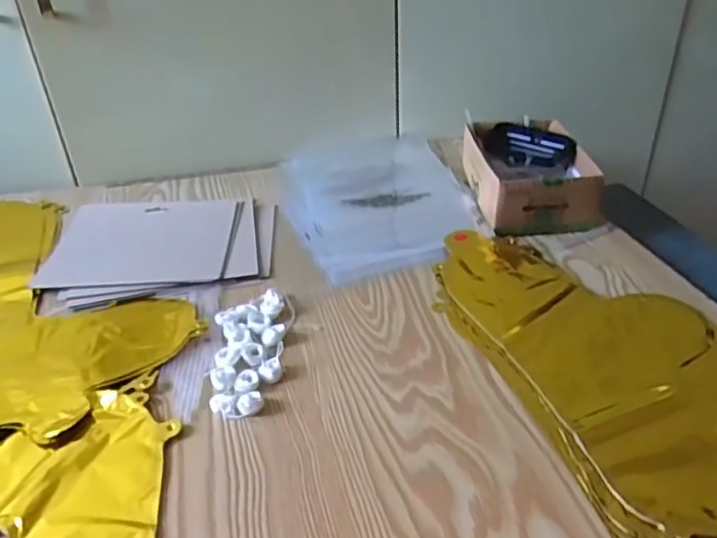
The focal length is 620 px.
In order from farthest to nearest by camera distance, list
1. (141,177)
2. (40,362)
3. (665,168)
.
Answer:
(665,168)
(141,177)
(40,362)

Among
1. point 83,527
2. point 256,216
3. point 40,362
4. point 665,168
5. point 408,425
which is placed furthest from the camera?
point 665,168

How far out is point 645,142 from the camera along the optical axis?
1091 millimetres

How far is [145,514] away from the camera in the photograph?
0.434 meters

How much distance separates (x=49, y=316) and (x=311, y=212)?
12.57 inches

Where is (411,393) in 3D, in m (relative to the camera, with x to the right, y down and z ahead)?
(0.045, 0.104, 0.523)

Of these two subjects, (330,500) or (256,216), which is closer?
(330,500)

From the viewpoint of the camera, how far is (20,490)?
459mm

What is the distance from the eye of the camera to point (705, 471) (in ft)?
1.454

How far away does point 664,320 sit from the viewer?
22.95 inches

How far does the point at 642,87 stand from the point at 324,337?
30.90 inches

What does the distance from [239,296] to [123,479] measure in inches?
9.10

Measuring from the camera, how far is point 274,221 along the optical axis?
77.7 cm

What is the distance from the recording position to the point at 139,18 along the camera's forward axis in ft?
2.580

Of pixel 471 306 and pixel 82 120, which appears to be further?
pixel 82 120

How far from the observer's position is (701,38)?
52.56 inches

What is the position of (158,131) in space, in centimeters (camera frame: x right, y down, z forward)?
(-27.6, -19.0, 86.6)

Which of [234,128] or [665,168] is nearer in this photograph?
[234,128]

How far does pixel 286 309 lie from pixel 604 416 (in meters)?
0.305

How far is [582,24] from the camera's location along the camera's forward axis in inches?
40.12

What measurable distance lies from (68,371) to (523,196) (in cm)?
49.1

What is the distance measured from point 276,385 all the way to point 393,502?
153 mm

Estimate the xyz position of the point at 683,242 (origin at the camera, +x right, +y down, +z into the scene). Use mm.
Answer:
(383, -31, 725)
